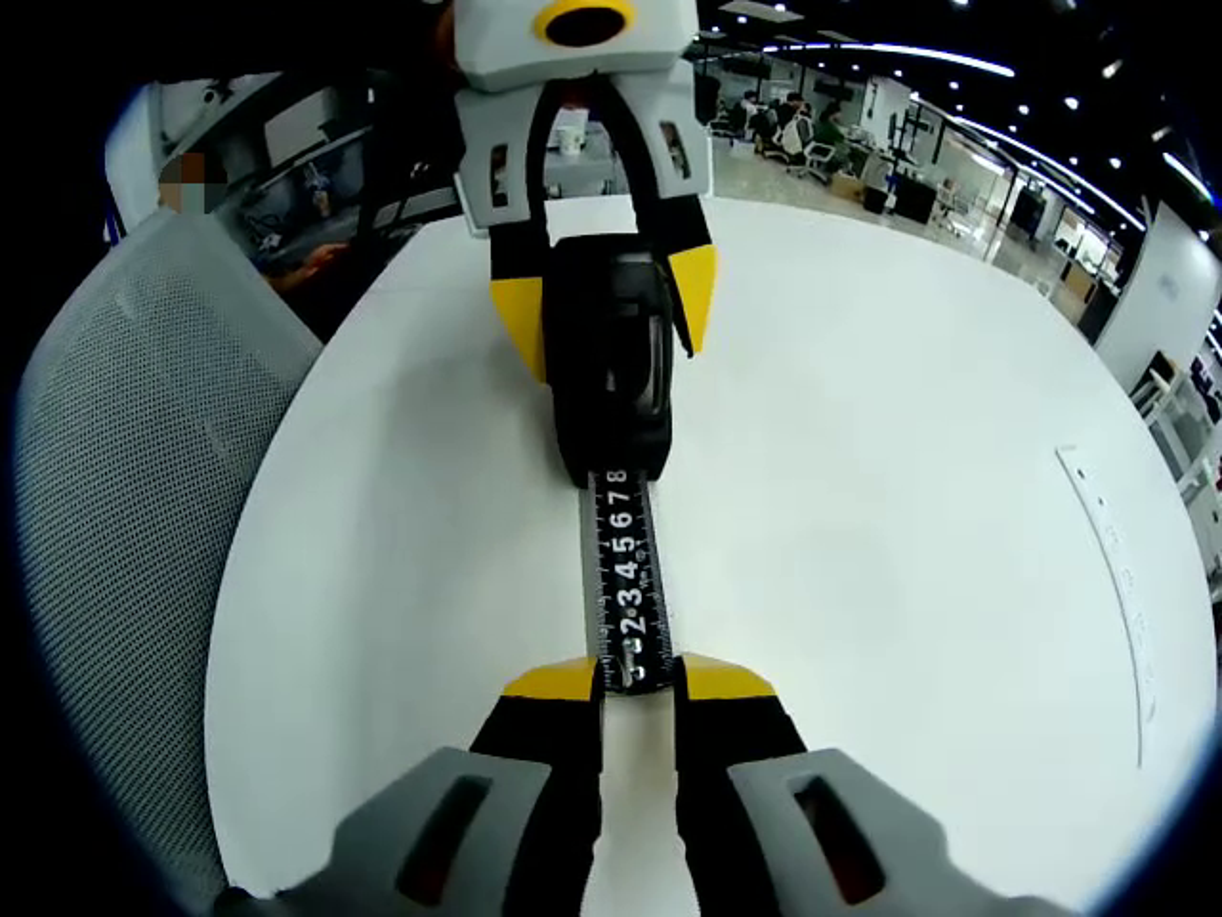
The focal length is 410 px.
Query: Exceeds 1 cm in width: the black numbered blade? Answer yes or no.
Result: yes
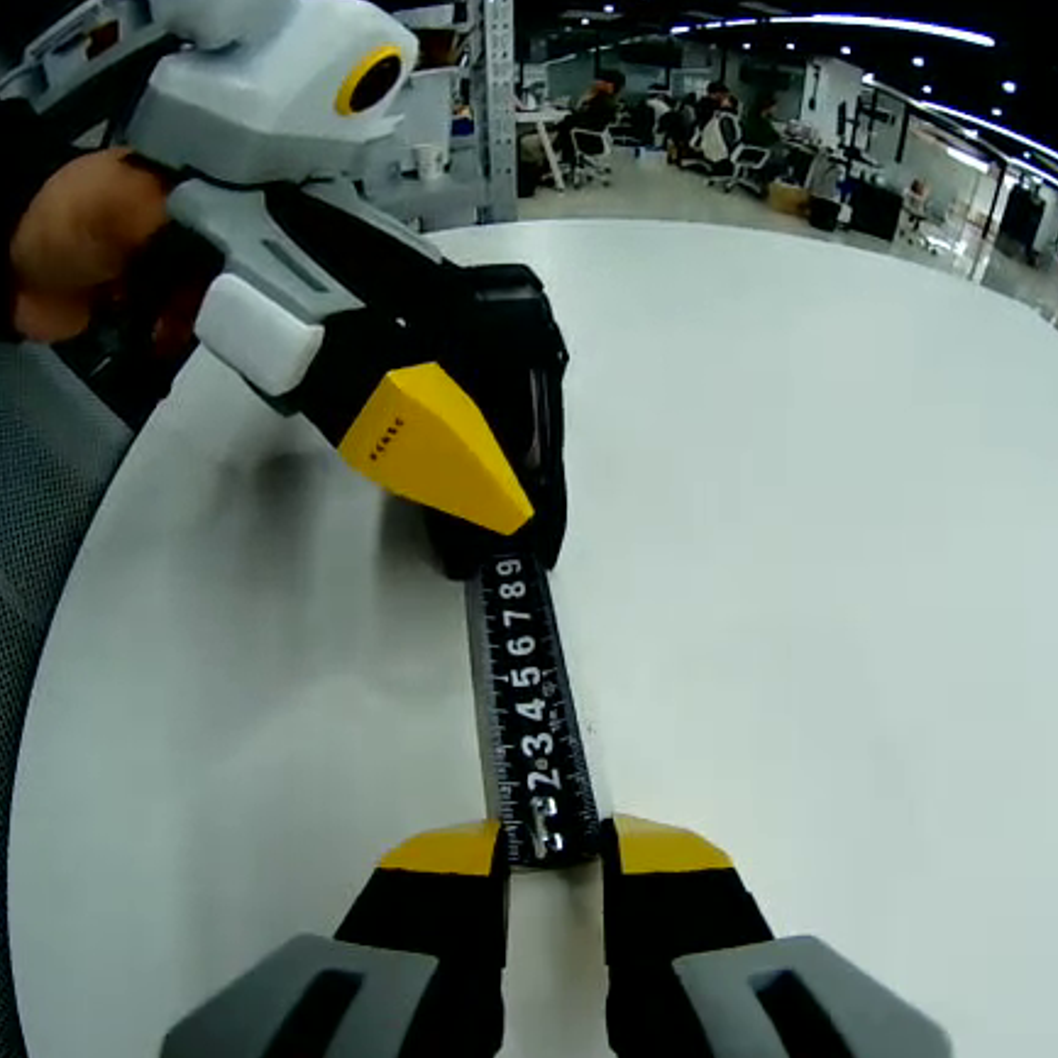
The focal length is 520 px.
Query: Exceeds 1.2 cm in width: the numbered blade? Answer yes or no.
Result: yes
